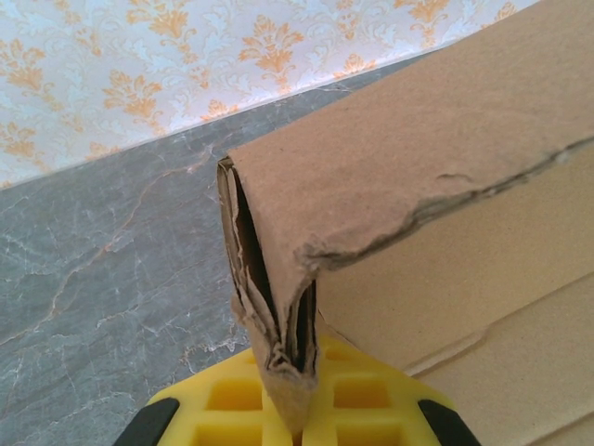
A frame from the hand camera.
Are the camera and point (551, 356) separated by more than 9 centimetres?
=> yes
Tell me how far into the scene the bench seen at (102, 270) sits, measured from the camera. Answer in centimeters. No need to be exact. Number only.
=> 29
Tell me how far it is between the bench seen at (102, 270) and point (83, 60). Answer in centimeters. No need to be exact. Number only.
=> 18
In terms of distance to the camera, which is greater: point (83, 60) or point (510, 299)?
=> point (83, 60)
Determine whether point (92, 104) is located at a distance greater than 20 centimetres from the camera.
=> yes
